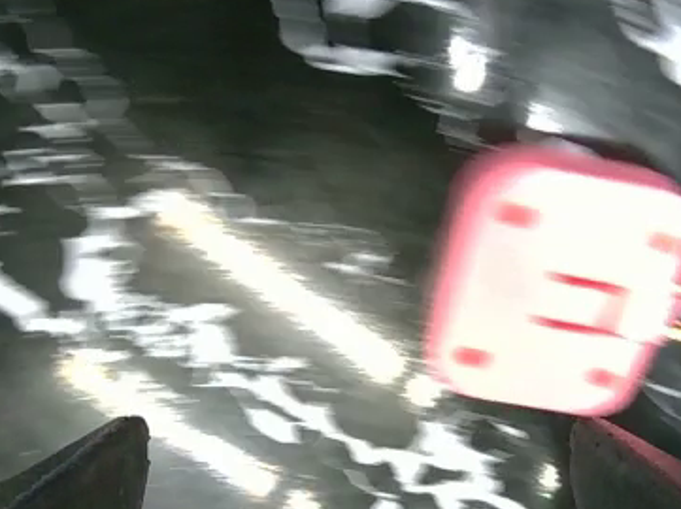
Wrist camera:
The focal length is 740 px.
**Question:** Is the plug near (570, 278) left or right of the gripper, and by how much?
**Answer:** About 5.2cm to the right, I think.

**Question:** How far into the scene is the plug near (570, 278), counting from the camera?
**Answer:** 17.9cm.

